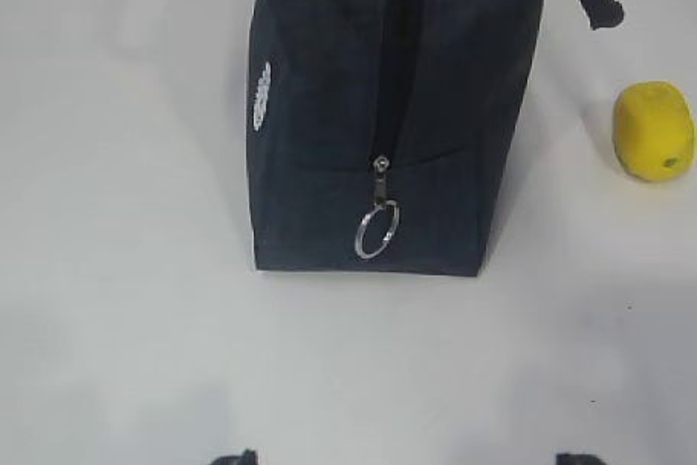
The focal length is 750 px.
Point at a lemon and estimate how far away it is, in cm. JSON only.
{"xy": [654, 138], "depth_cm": 46.3}
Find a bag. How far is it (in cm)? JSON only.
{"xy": [389, 72], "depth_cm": 31.1}
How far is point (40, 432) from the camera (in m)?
0.366
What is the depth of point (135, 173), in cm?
46.4
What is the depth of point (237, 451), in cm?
36.6
